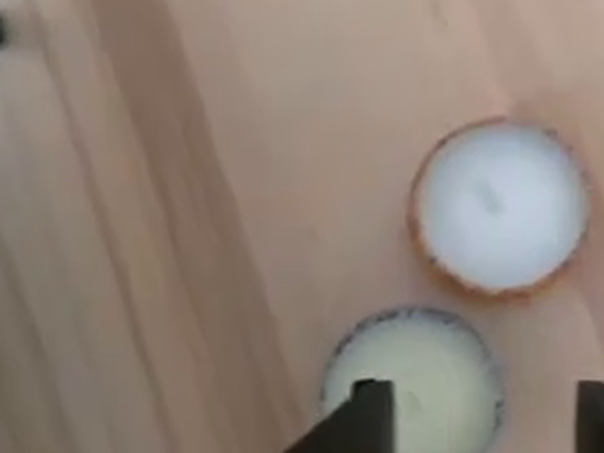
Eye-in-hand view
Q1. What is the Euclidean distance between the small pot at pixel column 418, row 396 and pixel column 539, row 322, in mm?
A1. Roughly 58 mm

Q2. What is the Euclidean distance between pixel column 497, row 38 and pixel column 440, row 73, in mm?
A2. Roughly 26 mm

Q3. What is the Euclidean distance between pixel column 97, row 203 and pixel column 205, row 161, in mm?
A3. Roughly 44 mm

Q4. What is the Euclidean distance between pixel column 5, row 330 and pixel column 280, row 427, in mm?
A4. Roughly 112 mm

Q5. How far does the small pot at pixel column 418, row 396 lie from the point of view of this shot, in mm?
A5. Roughly 229 mm

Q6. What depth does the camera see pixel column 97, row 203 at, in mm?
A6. Roughly 292 mm

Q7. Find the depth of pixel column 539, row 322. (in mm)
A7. Roughly 251 mm

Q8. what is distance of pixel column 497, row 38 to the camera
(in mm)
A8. Roughly 271 mm

